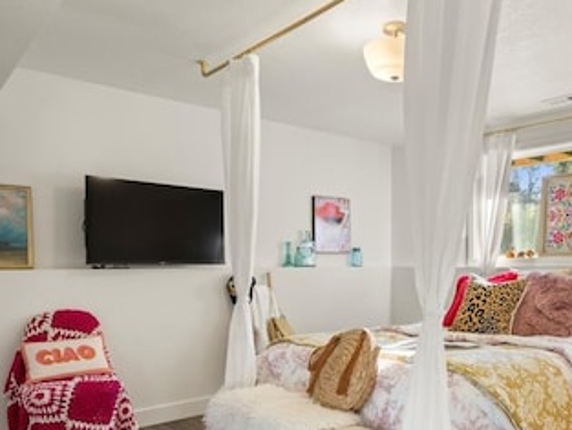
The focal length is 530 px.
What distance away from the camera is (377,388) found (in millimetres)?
2246

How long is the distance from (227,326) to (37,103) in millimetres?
1965

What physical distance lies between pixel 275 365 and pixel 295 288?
1.71 meters

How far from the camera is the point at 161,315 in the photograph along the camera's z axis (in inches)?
160

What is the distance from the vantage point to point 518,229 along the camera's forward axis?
167 inches

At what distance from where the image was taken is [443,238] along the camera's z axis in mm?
1695

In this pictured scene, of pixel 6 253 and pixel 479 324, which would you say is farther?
pixel 6 253

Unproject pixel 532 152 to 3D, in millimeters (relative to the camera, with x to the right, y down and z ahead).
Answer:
(2073, -528, 4188)

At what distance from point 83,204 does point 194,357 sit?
1.33 metres

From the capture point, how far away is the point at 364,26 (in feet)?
9.11

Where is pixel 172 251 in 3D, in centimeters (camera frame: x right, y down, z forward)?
(-77, 28, 405)

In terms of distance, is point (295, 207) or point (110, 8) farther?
point (295, 207)

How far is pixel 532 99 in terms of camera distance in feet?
12.0

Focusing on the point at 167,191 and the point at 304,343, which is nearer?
the point at 304,343

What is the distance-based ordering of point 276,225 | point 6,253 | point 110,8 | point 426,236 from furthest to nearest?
point 276,225 > point 6,253 > point 110,8 > point 426,236

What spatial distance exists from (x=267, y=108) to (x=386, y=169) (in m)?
1.59

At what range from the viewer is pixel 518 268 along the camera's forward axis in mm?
4094

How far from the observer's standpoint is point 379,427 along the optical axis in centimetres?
216

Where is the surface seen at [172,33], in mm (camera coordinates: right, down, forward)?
(-554, -936, 3080)

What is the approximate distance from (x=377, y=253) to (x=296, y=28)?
3.04 meters

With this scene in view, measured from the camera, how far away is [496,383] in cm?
205

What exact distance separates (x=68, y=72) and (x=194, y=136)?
93 centimetres

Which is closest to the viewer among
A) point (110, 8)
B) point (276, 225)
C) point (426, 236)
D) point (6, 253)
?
point (426, 236)
